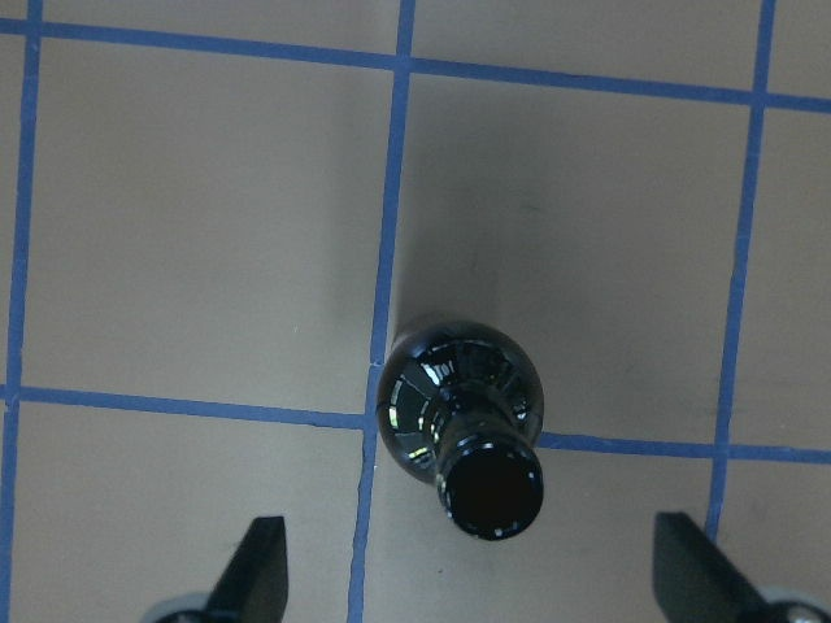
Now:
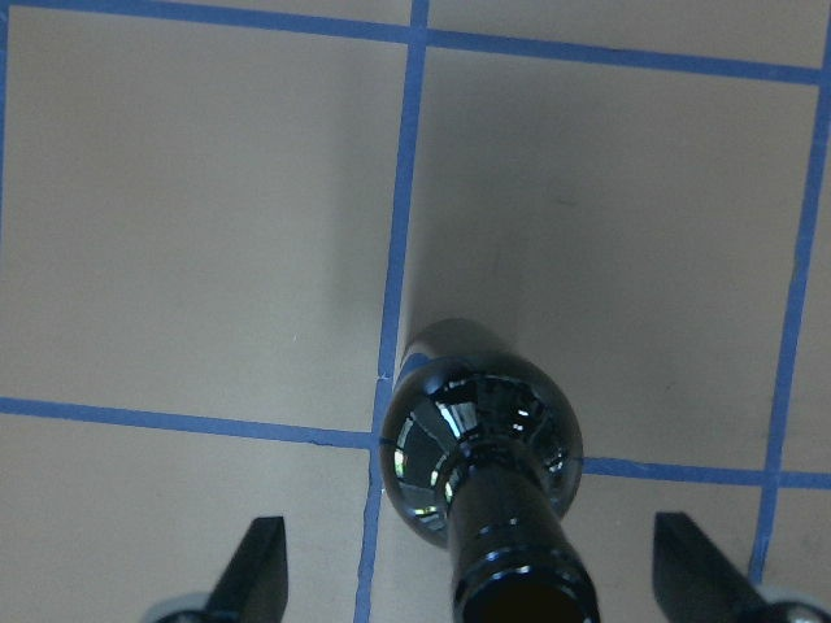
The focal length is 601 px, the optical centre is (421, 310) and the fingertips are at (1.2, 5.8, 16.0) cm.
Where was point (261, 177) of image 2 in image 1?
[264, 187]
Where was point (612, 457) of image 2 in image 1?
[579, 434]
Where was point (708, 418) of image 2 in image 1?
[663, 398]
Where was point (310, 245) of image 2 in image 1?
[309, 247]
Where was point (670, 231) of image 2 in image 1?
[626, 233]
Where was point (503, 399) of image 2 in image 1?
[478, 359]
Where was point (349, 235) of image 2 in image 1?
[344, 238]
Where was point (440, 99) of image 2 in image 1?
[423, 119]
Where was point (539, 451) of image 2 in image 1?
[509, 400]
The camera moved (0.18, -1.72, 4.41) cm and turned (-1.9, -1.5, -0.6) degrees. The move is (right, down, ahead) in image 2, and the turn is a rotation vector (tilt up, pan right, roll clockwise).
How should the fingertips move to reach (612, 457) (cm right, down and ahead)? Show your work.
Match in image 1: (579, 434)
Lens distortion: small
Corrected for the turn = (579, 434) rotated by (1.9, 1.5, 0.6) degrees = (594, 416)
Shift in y = 416 - 457 = -41 px
Pixels from centre = 416 - 310 = 106 px
Depth = (focal length × move down - pixels from centre × move ahead) / shift = (601 × (-1.72) - 106 × 4.41) / (-41) = (-1033.72 - 467.46) / (-41) = -1501.18 / (-41) = 36.6 cm
Right of the camera = (x - centre x) × depth / focal length = (612 - 421) × 36.6 / 601 = 11.6 cm
Down from the camera = (y - centre y) × depth / focal length = (457 - 310) × 36.6 / 601 = 9.0 cm
Offset = (right, down, depth) - fingertips = (11.6, 9.0, 36.6) - (1.2, 5.8, 16.0) = (10.4, 3.2, 20.6) cm
Would the fingertips close on that exact spot? no
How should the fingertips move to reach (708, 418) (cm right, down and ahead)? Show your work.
Match in image 1: (663, 398)
Lens distortion: small
Corrected for the turn = (663, 398) rotated by (1.9, 1.5, 0.6) degrees = (680, 381)
Shift in y = 381 - 418 = -37 px
Pixels from centre = 381 - 310 = 71 px
Depth = (focal length × move down - pixels from centre × move ahead) / shift = (601 × (-1.72) - 71 × 4.41) / (-37) = (-1033.72 - 313.11) / (-37) = -1346.83 / (-37) = 36.4 cm
Right of the camera = (x - centre x) × depth / focal length = (708 - 421) × 36.4 / 601 = 17.4 cm
Down from the camera = (y - centre y) × depth / focal length = (418 - 310) × 36.4 / 601 = 6.5 cm
Offset = (right, down, depth) - fingertips = (17.4, 6.5, 36.4) - (1.2, 5.8, 16.0) = (16.2, 0.7, 20.4) cm
Would the fingertips close on that exact spot? no
